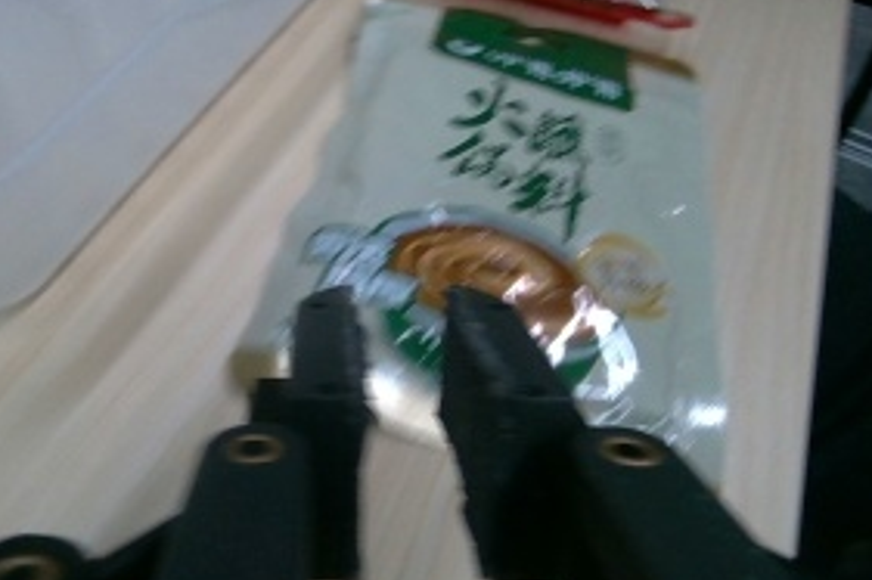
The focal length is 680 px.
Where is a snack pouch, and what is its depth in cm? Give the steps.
Pixel: (507, 184)
Endpoints: (302, 204), (708, 263)
Span in the image = sqrt((708 - 302)**2 + (263 - 204)**2) = 410 px
Real span ~ 12.5 cm
Depth = focal length * real span / span in the image = 680 * 12.5 / 410 = 20.7 cm
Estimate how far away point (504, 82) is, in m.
0.232
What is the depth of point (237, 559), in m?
0.057
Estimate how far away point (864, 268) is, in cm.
30.3
